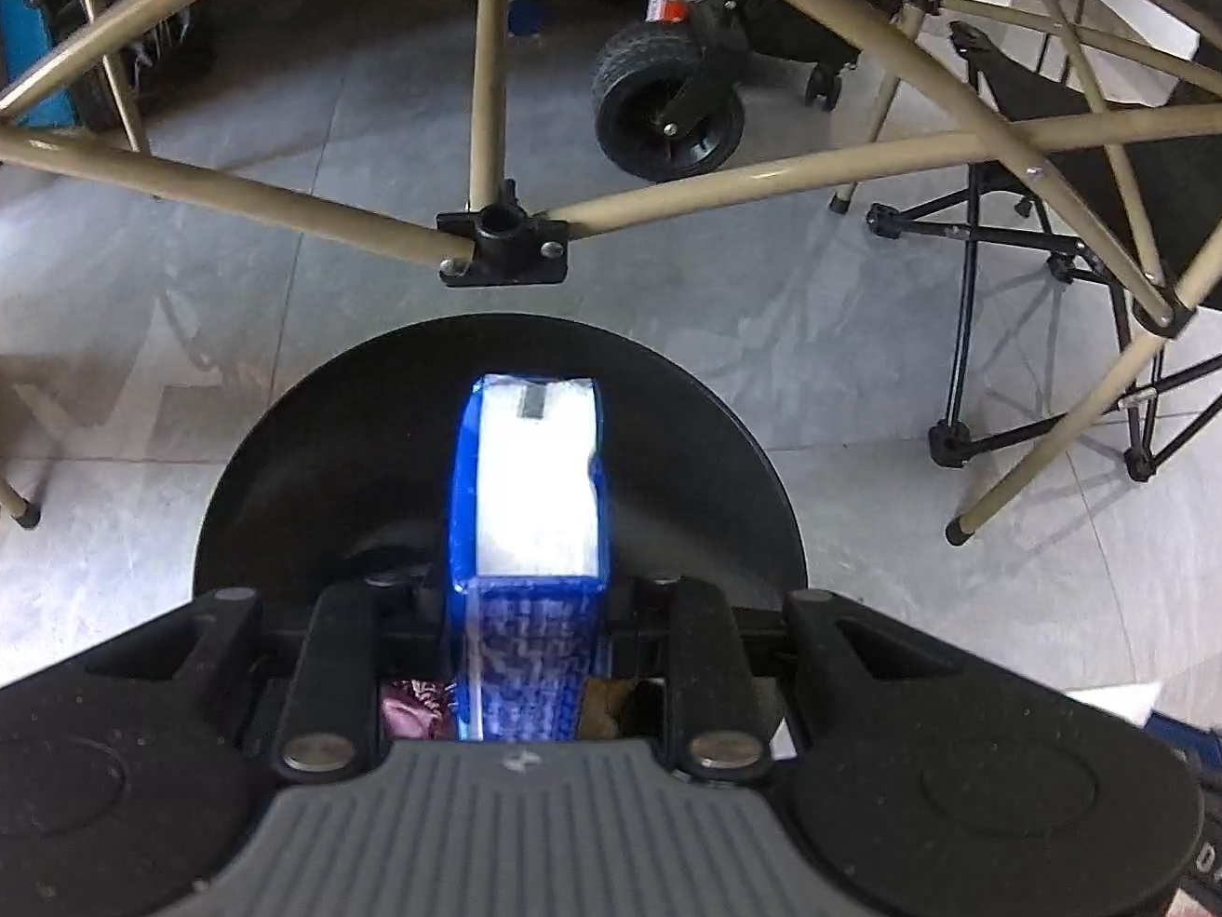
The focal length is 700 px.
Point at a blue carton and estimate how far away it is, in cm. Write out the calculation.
Position in the image: (527, 510)
Edge pixels: (448, 558), (608, 558)
Apparent size = 608 - 448 = 160 px
Physical size: about 2.3 cm
Depth = focal length * physical size / apparent size = 700 * 2.3 / 160 = 10.1 cm
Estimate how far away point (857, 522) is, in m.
0.534
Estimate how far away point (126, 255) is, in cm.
66.9
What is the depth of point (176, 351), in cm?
60.1
